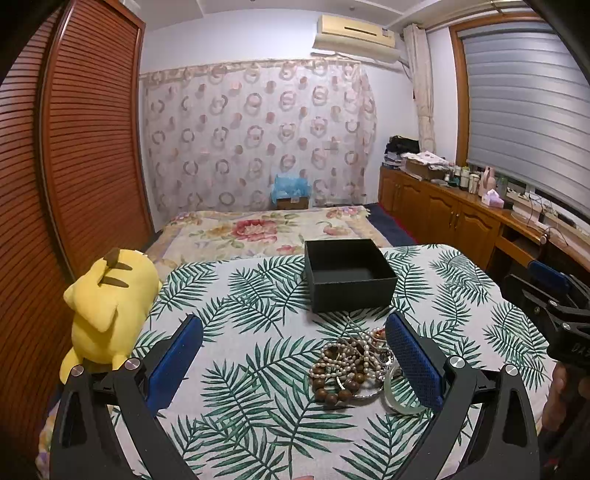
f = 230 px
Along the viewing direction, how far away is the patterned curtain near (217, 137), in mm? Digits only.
1835

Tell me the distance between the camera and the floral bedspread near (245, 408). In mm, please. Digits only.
197

